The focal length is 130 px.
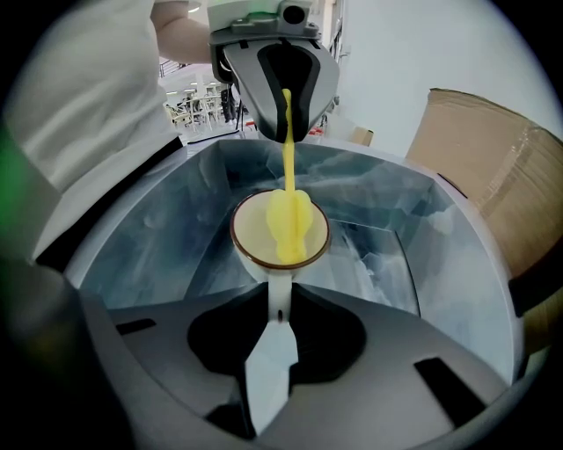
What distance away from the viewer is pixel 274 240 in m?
0.111

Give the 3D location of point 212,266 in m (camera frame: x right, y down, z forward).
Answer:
(-0.095, 0.063, 0.165)

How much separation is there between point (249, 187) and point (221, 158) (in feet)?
0.214

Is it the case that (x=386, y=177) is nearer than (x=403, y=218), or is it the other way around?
(x=386, y=177)

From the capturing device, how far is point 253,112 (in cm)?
7.4

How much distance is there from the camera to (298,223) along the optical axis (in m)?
0.108

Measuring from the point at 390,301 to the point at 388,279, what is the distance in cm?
3.6

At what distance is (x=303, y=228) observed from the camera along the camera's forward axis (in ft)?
0.357

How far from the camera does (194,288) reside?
14.1cm

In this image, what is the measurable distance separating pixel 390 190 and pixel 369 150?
0.233 ft

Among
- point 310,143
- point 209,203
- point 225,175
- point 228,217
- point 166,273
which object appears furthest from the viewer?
point 228,217

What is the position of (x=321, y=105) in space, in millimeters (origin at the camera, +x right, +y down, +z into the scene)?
(28, -80, 72)

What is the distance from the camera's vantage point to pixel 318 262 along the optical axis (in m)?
0.188

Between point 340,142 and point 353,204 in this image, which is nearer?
point 340,142

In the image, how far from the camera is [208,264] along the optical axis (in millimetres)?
166

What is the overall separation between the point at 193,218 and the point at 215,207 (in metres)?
0.052

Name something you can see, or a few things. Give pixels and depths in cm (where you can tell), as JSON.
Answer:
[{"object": "yellow brush", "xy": [287, 224], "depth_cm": 10.7}, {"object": "white cup", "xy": [255, 233]}]

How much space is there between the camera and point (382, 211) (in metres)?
0.205
